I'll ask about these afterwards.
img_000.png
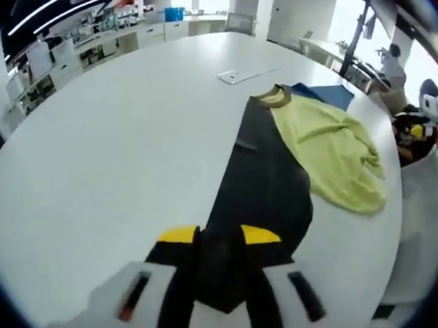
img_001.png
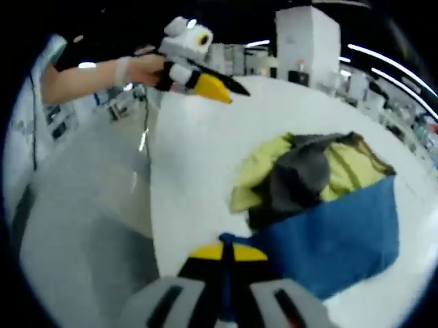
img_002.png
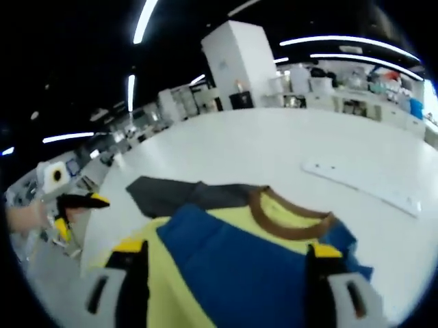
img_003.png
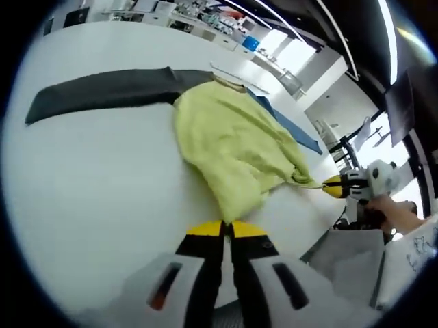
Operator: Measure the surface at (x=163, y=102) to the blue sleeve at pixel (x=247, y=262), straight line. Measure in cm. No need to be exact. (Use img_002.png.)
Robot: 628 cm or so.
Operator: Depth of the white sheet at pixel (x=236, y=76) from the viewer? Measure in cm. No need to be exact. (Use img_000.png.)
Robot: I'd say 40 cm.
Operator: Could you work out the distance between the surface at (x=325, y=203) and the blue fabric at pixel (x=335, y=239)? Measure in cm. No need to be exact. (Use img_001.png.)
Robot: ~4 cm
